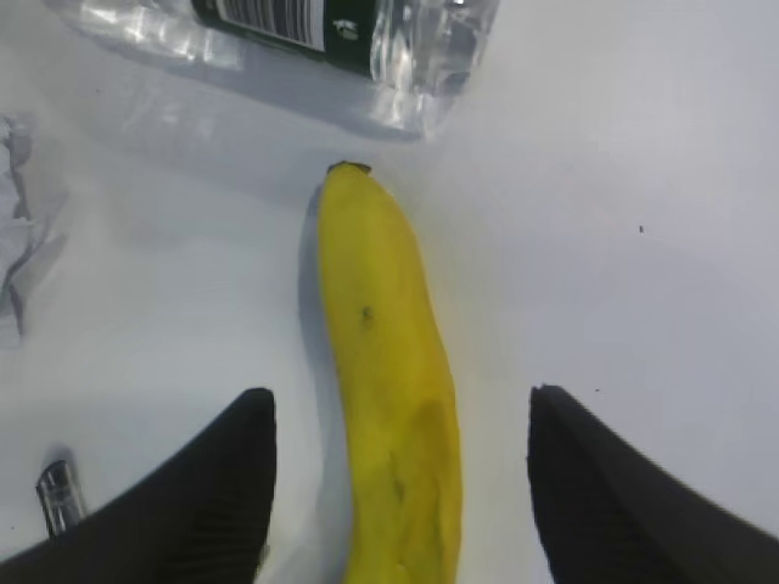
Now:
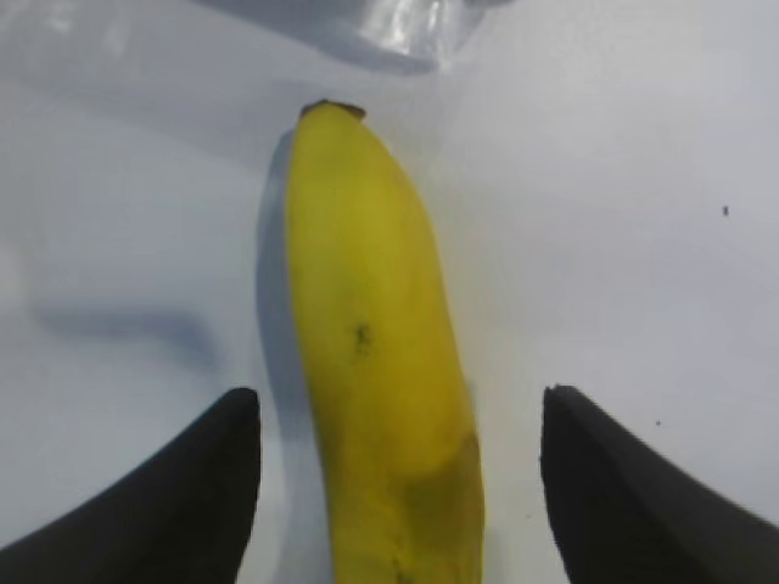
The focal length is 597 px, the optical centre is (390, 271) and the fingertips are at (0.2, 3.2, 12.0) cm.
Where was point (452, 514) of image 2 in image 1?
[433, 439]
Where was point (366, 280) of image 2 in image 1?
[369, 276]
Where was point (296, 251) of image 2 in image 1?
[324, 260]
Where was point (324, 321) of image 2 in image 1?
[342, 306]
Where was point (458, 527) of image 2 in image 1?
[437, 450]
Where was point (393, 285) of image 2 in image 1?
[387, 280]
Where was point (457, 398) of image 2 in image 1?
[436, 360]
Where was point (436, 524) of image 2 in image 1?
[421, 446]
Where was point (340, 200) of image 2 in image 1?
[352, 224]
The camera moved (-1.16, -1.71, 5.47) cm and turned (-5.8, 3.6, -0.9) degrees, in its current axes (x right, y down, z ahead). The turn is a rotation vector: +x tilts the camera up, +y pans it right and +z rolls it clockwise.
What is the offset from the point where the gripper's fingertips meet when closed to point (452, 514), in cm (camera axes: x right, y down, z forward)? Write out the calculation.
Match in image 1: (433, 439)
Lens distortion: small
Corrected for the turn = (433, 439) rotated by (5.8, -3.6, 0.9) degrees = (393, 375)
Disparity in y = 375 − 514 = -139 px
Pixels from centre = 375 − 271 = 104 px
Depth = (focal length × move down − pixels from centre × move ahead) / disparity = (597 × (-1.71) − 104 × 5.47) / (-139) = (-1020.87 − 568.88) / (-139) = -1589.75 / (-139) = 11.4 cm
Right of the camera = (x − centre x) × depth / focal length = (452 − 390) × 11.4 / 597 = 1.2 cm
Down from the camera = (y − centre y) × depth / focal length = (514 − 271) × 11.4 / 597 = 4.6 cm
Offset = (right, down, depth) − fingertips = (1.2, 4.6, 11.4) − (0.2, 3.2, 12.0) = (1.0, 1.4, -0.6) cm
Between the fingers? maybe
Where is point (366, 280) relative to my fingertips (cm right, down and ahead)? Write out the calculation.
Match in image 1: (369, 276)
Lens distortion: small
Corrected for the turn = (369, 276) rotated by (5.8, -3.6, 0.9) degrees = (332, 215)
Disparity in y = 215 − 280 = -65 px
Pixels from centre = 215 − 271 = -56 px
Depth = (focal length × move down − pixels from centre × move ahead) / disparity = (597 × (-1.71) − (-56) × 5.47) / (-65) = (-1020.87 − (-306.32)) / (-65) = -714.55 / (-65) = 11.0 cm
Right of the camera = (x − centre x) × depth / focal length = (366 − 390) × 11.0 / 597 = -0.4 cm
Down from the camera = (y − centre y) × depth / focal length = (280 − 271) × 11.0 / 597 = 0.2 cm
Offset = (right, down, depth) − fingertips = (-0.4, 0.2, 11.0) − (0.2, 3.2, 12.0) = (-0.6, -3.0, -1.0) cm
Between the fingers? no
